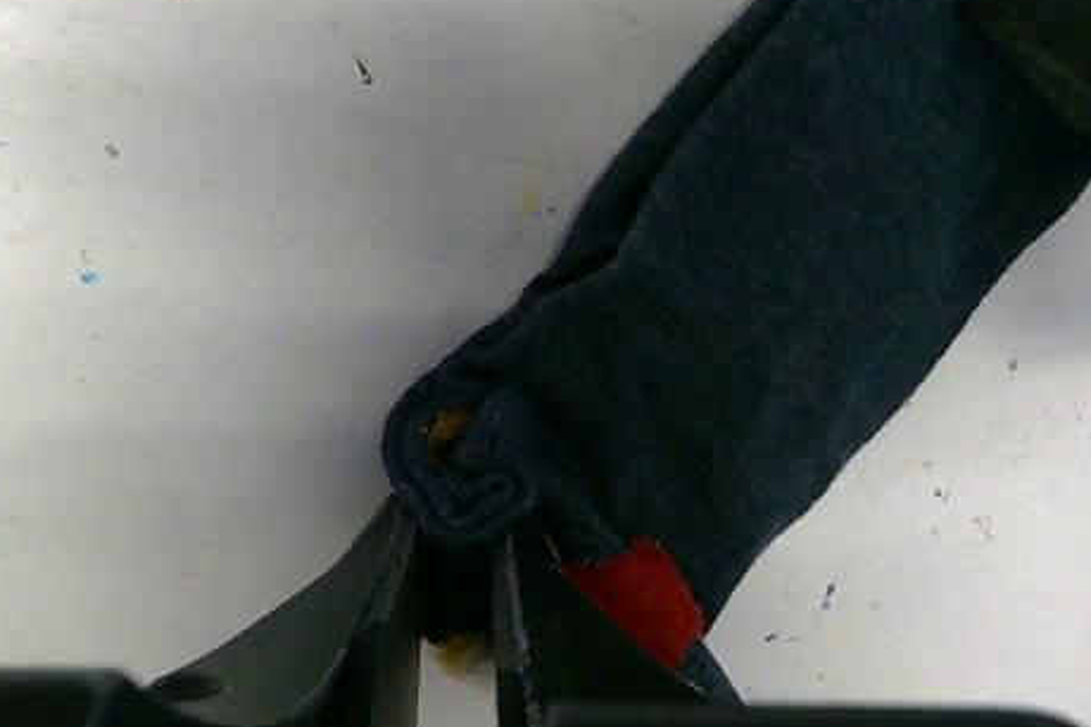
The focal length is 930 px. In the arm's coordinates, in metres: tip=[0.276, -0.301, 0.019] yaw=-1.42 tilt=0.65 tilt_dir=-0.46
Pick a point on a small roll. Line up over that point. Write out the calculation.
Small roll: pixel (469, 457)
Going straight down, the gripper lands at: (463, 518)
Error right in the picture ≈ 0.001 m
Error up in the picture ≈ 0.010 m
Picture right, in the arm's axes = (cos(yaw), sin(yaw)) = (cos(-1.42), sin(-1.42)) = (0.150, -0.989)
Picture up, in the arm's axes = (-sin(yaw), cos(yaw)) = (0.989, 0.150)
Move = error right × picture right + error up × picture up = 0.001 × (0.150, -0.989) + 0.010 × (0.989, 0.150) = (0.010, 0.001) m
Target = tip + move = (0.276, -0.301) + (0.010, 0.001) = (0.286, -0.300) m
Length of the move = √(0.010² + 0.001²) = 0.010 m
Lined up to begin with (within 0.02 m)? 0.010 < 0.02, so yes
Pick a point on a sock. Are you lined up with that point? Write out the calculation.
Sock: pixel (811, 260)
Going straight down, the gripper lands at: (463, 518)
Error right in the picture ≈ 0.063 m
Error up in the picture ≈ 0.037 m
Picture right, in the arm's axes = (cos(yaw), sin(yaw)) = (cos(-1.42), sin(-1.42)) = (0.150, -0.989)
Picture up, in the arm's axes = (-sin(yaw), cos(yaw)) = (0.989, 0.150)
Move = error right × picture right + error up × picture up = 0.063 × (0.150, -0.989) + 0.037 × (0.989, 0.150) = (0.046, -0.057) m
Target = tip + move = (0.276, -0.301) + (0.046, -0.057) = (0.322, -0.358) m
Length of the move = √(0.046² + (-0.057)²) = 0.073 m
Lined up (within 0.02 m)? 0.073 ≥ 0.02, so no
